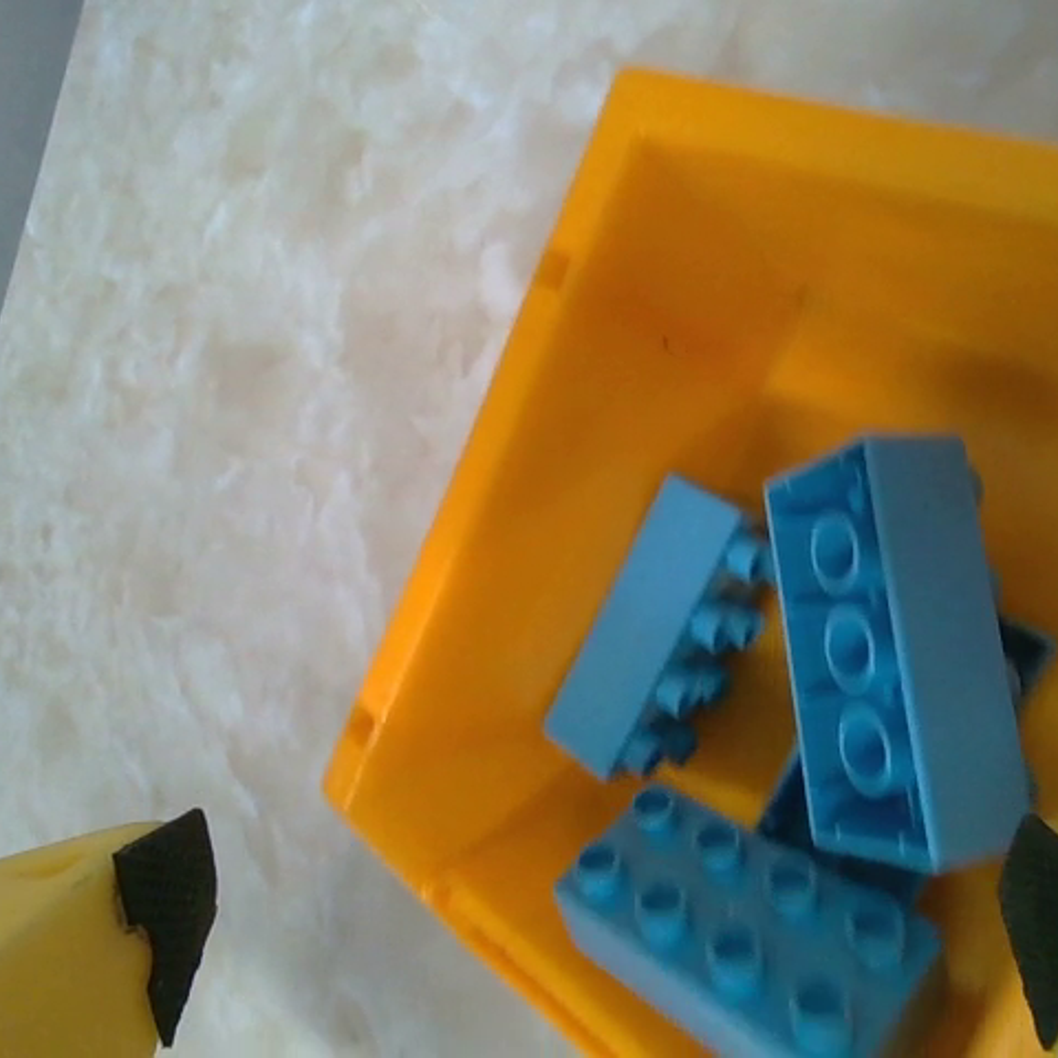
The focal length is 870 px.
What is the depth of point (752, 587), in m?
0.189
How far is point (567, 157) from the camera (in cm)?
24.9
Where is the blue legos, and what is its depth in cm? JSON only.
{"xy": [895, 640], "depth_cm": 13.3}
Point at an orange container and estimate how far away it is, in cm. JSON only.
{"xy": [477, 532], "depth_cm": 15.2}
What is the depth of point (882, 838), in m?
0.134
